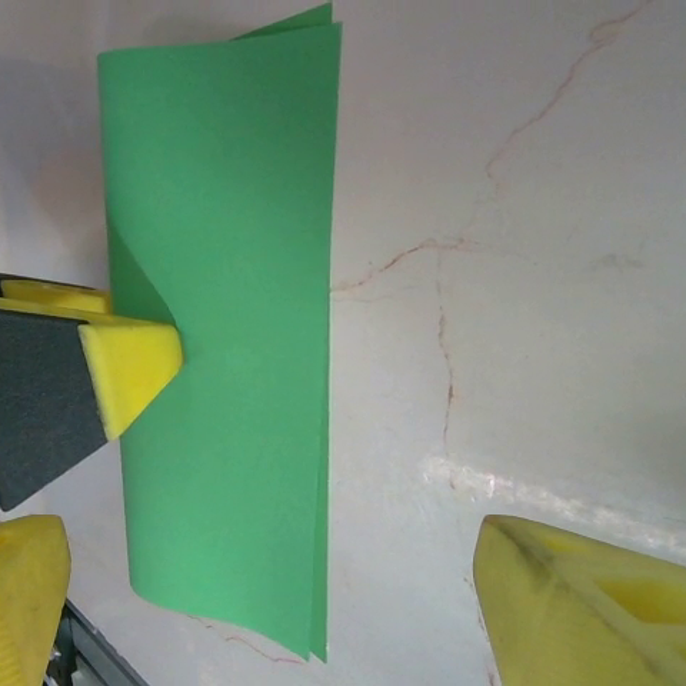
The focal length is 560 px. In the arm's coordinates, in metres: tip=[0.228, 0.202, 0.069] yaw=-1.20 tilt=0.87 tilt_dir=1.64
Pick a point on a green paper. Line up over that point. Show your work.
Green paper: at (220, 129)
Going straight down, the gripper lands at: (460, 447)
Offset right in the picture ≈ -0.082 m
Offset up in the picture ≈ 0.077 m
Picture right, in the arm's axes = (cos(yaw), sin(yaw)) = (cos(-1.20), sin(-1.20)) = (0.362, -0.932)
Picture up, in the arm's axes = (-sin(yaw), cos(yaw)) = (0.932, 0.362)
Move = offset right · picture right + offset up · picture up = -0.082 · (0.362, -0.932) + 0.077 · (0.932, 0.362) = (0.042, 0.104) m
Goal = tip + move = (0.228, 0.202) + (0.042, 0.104) = (0.270, 0.306) m
Distance to move = √(0.042² + 0.104²) = 0.112 m
Lined up before the move (within 0.02 m)? 0.112 ≥ 0.02, so no
